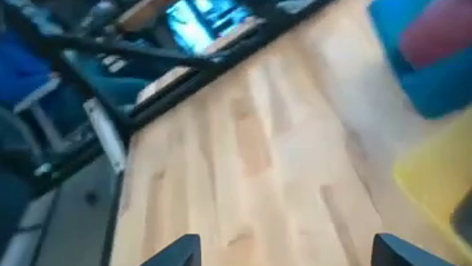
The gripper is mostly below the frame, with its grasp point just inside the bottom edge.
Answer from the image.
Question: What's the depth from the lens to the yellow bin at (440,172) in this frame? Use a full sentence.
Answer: Judging by eye, the yellow bin is 15.1 inches from the camera.

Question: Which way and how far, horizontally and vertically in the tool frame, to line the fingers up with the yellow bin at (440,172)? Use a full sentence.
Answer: Aligning the claw with the yellow bin at (440,172) in the end effector's frame takes 6.2 inches to the right and 2.6 inches down.

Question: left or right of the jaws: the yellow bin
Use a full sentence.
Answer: Measured against the claw, the yellow bin lies right.

